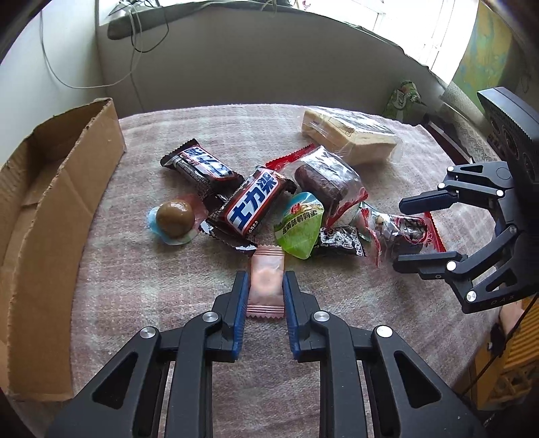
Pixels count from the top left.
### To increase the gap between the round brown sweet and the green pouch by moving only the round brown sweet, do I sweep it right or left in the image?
Left

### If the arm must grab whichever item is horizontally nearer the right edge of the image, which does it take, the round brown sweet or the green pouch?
The green pouch

